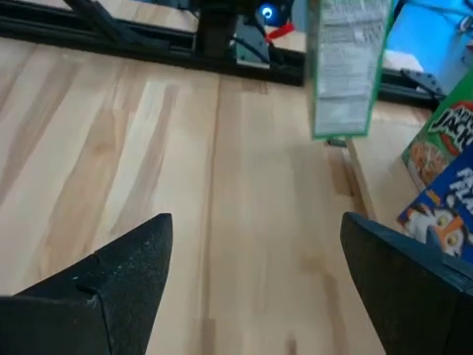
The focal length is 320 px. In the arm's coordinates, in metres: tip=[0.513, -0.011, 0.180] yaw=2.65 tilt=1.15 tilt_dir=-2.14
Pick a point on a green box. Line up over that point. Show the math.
Green box: pixel (347, 23)
Going straight down, the gripper lands: below the picture
Error right in the picture: about 0.056 m
Error up in the picture: about 0.143 m
Picture right, in the arm's axes = (cos(yaw), sin(yaw)) = (cos(2.65), sin(2.65)) = (-0.882, 0.472)
Picture up, in the arm's axes = (-sin(yaw), cos(yaw)) = (-0.472, -0.882)
Move = error right * picture right + error up * picture up = 0.056 * (-0.882, 0.472) + 0.143 * (-0.472, -0.882) = (-0.117, -0.100) m
Target = tip + move = (0.513, -0.011) + (-0.117, -0.100) = (0.396, -0.111) m
Length of the move = sqrt((-0.117)^2 + (-0.100)^2) = 0.154 m
Lined up already (within 0.02 m)? 0.154 >= 0.02, so no
